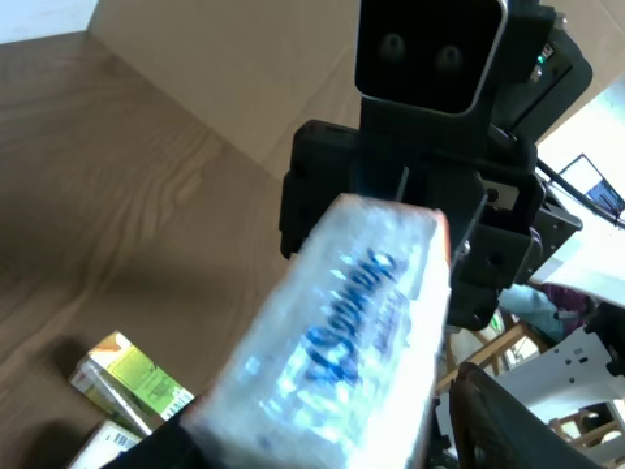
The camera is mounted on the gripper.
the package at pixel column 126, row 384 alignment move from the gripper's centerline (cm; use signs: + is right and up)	[-20.5, -22.4]
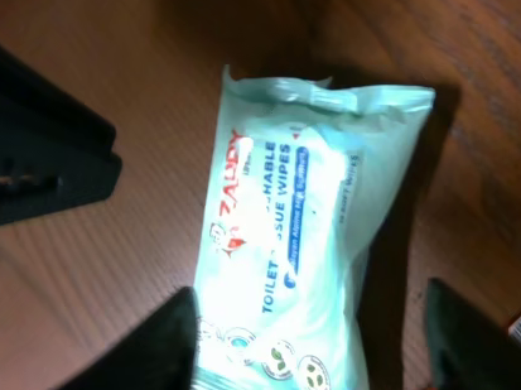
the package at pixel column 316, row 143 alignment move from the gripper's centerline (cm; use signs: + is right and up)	[0.4, 2.6]
